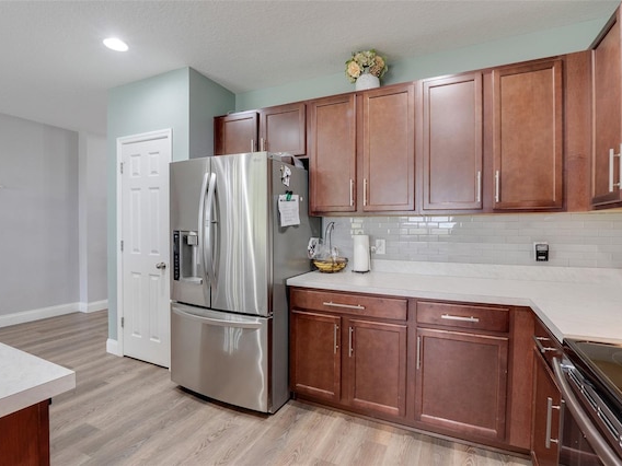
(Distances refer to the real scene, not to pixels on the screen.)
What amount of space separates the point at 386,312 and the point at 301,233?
0.90 metres

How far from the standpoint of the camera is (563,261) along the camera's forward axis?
2.14m

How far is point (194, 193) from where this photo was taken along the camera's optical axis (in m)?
2.37

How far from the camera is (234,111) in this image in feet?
10.9

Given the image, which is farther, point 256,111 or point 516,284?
point 256,111

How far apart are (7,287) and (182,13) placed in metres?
4.14

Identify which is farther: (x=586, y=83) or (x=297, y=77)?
(x=297, y=77)

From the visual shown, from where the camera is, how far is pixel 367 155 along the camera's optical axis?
2.36 metres

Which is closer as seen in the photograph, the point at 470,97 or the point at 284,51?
the point at 470,97

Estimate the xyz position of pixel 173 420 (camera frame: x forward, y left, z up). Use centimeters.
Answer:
(215, 92, -125)

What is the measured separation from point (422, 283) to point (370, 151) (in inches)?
39.8

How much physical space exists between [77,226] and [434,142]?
5051 millimetres

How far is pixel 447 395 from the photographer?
6.05 feet

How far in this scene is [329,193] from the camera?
2.49 m

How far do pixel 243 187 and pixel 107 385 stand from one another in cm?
199

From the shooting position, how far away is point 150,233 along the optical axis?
298 centimetres

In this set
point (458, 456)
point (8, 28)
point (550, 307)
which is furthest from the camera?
point (8, 28)

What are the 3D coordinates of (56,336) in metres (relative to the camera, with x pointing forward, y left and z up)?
(3.76, 2.95, -1.20)

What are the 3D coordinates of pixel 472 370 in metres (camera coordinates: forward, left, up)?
(1.79, -0.91, -0.78)

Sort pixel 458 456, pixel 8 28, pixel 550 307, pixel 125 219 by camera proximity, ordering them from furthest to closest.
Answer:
pixel 125 219, pixel 8 28, pixel 458 456, pixel 550 307

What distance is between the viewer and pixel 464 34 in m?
2.27

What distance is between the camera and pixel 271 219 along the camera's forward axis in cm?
213

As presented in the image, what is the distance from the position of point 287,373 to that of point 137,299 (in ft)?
5.63
